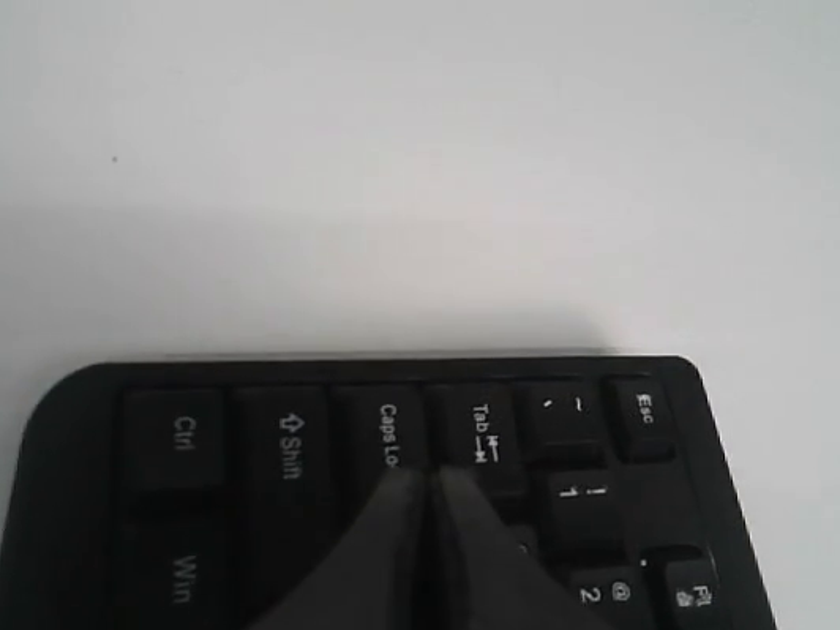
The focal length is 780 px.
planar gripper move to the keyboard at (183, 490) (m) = left: 0.04 / up: 0.00
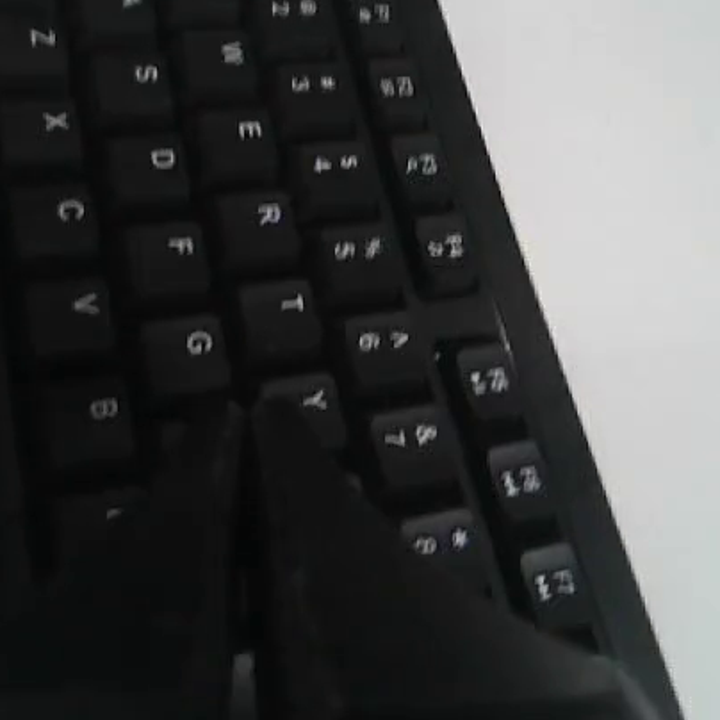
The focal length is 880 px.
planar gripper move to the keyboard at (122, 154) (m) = left: 0.02 / up: 0.03
